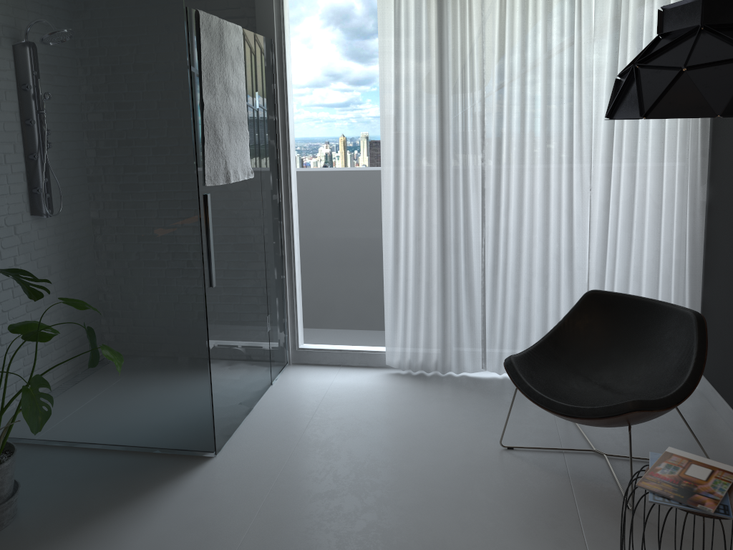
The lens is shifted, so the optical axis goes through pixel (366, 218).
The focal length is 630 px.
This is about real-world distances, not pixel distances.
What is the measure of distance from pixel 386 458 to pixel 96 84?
7.21ft

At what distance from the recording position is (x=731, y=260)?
3.21 meters

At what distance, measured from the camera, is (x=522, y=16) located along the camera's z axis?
3.54 metres

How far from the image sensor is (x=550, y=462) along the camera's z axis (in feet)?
9.62

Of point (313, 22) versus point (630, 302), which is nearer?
point (630, 302)

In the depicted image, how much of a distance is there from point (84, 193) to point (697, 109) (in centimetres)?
257

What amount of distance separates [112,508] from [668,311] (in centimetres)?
265

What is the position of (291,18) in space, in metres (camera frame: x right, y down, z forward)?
(-0.47, -1.24, 3.93)

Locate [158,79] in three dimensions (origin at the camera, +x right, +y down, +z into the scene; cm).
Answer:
(-93, -62, 282)

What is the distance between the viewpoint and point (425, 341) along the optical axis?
3.97 m

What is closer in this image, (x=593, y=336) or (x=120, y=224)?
(x=120, y=224)

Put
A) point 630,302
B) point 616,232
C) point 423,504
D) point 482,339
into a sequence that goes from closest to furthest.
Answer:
1. point 423,504
2. point 630,302
3. point 616,232
4. point 482,339

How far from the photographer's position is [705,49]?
1.61 metres

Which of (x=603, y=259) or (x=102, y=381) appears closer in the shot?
(x=102, y=381)

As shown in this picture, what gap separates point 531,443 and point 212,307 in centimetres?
169

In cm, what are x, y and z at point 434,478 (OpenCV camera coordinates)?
(30, 116, 282)

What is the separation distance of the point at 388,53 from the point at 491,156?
864mm

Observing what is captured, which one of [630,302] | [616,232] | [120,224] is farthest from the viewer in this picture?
[616,232]

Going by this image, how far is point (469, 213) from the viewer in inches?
150

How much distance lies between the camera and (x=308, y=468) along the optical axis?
2.93 m

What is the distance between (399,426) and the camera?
3.32 m

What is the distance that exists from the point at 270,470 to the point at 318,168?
187cm

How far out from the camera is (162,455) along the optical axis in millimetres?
3084
